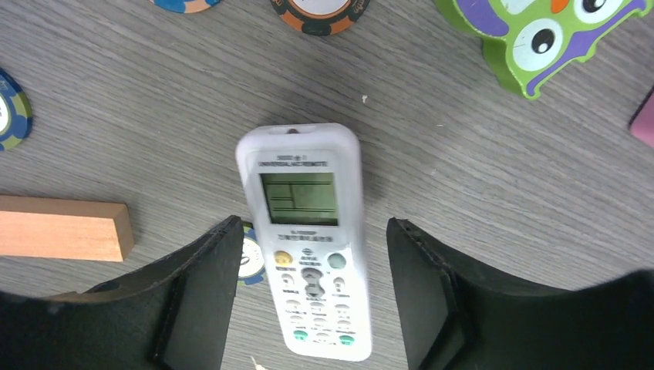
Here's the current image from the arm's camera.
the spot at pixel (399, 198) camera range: 16.4 centimetres.
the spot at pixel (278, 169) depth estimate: 11.9 centimetres.
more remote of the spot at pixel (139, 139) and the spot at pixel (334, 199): The spot at pixel (139, 139).
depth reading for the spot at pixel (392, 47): 13.2 centimetres.
